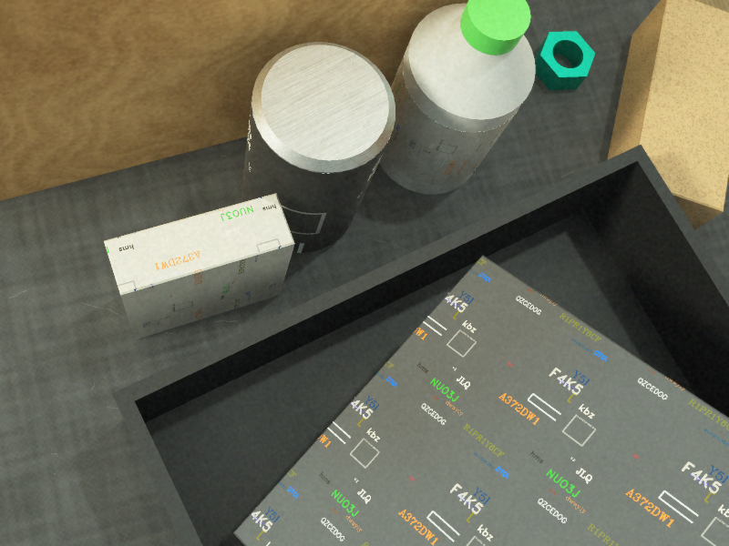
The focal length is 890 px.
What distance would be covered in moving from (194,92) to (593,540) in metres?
0.28

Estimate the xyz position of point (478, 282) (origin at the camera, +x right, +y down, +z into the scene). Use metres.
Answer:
(0.053, 0.004, 0.413)

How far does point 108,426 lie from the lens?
0.46m

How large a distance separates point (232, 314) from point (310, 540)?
0.15 m

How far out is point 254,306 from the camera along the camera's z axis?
1.620 feet

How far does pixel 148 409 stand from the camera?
0.43m

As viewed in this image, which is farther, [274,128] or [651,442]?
[274,128]

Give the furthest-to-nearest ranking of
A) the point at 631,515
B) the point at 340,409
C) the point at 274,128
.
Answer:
the point at 340,409
the point at 274,128
the point at 631,515

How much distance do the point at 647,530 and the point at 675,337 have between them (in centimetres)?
19.5

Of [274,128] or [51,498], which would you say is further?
[51,498]

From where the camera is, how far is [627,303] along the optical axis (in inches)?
20.86

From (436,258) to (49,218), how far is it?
0.21 meters

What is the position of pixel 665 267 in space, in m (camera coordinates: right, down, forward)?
(0.167, -0.003, 0.493)

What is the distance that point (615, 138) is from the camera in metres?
0.56

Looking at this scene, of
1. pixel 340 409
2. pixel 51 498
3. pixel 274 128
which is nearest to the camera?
pixel 274 128

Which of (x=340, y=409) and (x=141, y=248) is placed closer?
(x=141, y=248)

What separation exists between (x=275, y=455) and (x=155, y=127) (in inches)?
7.25

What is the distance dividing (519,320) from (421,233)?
0.14 m

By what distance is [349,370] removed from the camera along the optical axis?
48.9cm

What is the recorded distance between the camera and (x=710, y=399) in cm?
50.8

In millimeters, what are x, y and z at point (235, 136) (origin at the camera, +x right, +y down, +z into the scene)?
(-75, -79, 518)

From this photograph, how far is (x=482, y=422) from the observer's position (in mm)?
381

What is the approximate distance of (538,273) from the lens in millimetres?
526
